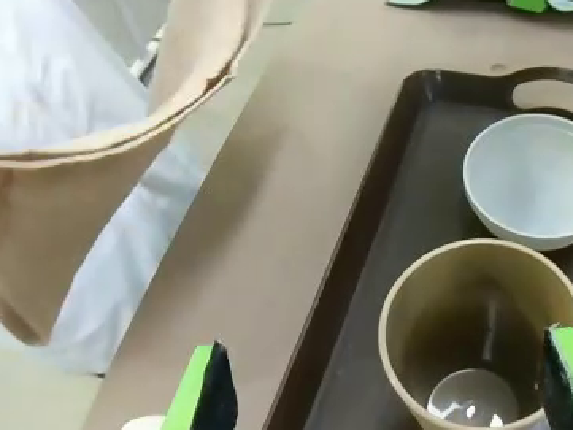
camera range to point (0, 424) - 142.9 centimetres
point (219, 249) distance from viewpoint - 48.1 centimetres
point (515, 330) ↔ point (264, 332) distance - 19.2 centimetres
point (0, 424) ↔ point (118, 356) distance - 128.9 centimetres
